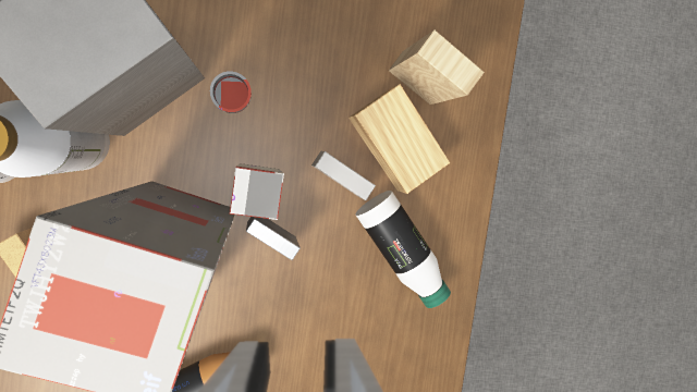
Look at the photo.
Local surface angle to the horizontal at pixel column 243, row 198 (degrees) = 0°
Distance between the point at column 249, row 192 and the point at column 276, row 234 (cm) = 5.7 cm
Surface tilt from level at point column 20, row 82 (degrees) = 0°
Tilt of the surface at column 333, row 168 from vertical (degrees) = 89°
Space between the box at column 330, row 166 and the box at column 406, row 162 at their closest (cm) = 2.0 cm
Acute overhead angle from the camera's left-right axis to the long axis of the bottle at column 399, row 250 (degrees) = 56°
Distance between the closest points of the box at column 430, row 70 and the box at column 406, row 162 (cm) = 1.3 cm
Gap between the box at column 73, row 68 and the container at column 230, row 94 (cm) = 1.0 cm
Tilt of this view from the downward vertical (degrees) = 11°
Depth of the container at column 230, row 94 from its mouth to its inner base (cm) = 2.0 cm
